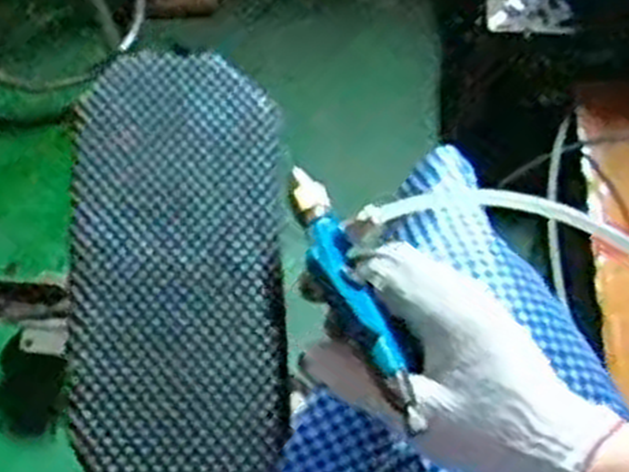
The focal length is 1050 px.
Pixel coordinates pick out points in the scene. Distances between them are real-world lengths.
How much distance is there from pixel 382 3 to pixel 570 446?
982 millimetres

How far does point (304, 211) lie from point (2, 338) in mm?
882

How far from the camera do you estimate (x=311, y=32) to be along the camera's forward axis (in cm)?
144.5

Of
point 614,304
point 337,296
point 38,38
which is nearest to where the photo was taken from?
point 337,296

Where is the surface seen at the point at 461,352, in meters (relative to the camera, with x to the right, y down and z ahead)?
(0.066, 0.052, 0.468)

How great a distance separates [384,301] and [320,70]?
1041mm

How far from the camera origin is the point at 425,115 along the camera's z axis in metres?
1.47

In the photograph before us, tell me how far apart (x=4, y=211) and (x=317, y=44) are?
48.4 cm

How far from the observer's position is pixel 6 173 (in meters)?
1.44

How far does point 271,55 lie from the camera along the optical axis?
1491mm

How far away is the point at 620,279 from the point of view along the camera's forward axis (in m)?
1.05

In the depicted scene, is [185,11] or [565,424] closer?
[565,424]

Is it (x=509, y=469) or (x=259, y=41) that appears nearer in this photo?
(x=509, y=469)

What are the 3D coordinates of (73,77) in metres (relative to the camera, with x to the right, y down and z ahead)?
(-0.316, -0.207, 1.384)

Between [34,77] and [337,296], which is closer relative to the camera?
[337,296]

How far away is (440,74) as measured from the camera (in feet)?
4.63

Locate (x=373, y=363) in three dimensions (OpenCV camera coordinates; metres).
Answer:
(0.026, 0.055, 0.454)

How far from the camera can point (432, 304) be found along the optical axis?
1.567ft

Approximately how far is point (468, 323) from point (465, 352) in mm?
15

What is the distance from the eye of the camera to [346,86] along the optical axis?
58.56 inches

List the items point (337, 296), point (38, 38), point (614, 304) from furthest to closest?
point (38, 38) → point (614, 304) → point (337, 296)

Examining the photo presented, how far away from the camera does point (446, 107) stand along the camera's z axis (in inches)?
57.17

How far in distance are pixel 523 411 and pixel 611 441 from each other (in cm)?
4.7
